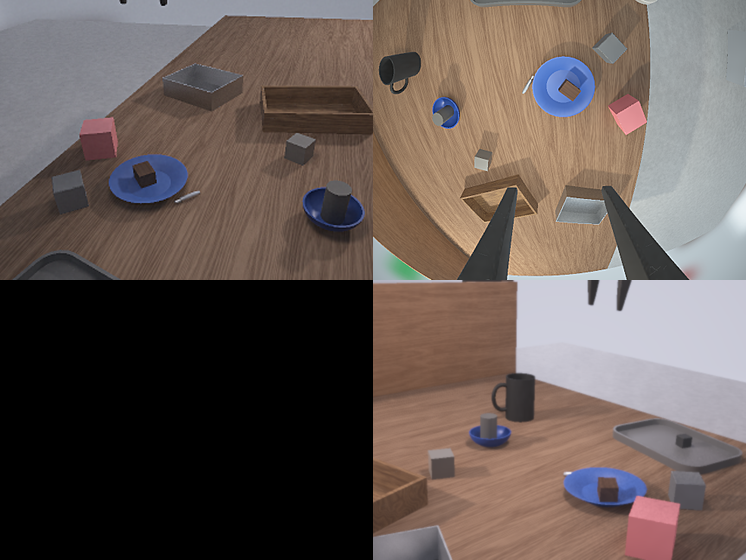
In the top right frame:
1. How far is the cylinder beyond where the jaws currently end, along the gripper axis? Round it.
Looks like 27cm.
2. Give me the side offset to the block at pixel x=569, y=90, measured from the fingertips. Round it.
Roughly 4cm right for the block at pixel x=569, y=90.
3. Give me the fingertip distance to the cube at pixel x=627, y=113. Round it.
31cm away.
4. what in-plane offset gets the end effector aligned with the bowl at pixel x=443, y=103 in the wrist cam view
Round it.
29cm left and 1cm up to line up with the bowl at pixel x=443, y=103.
